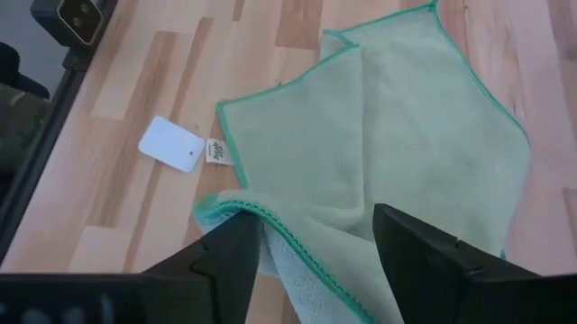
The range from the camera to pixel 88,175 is 25.8 centimetres.
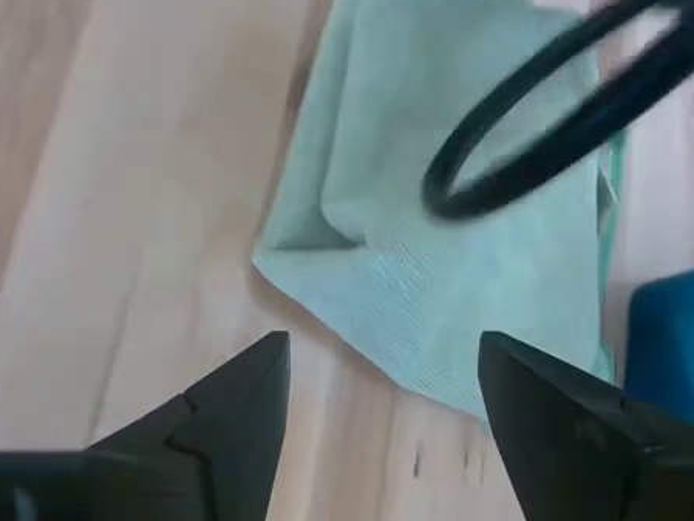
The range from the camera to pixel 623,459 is 6.0 centimetres.
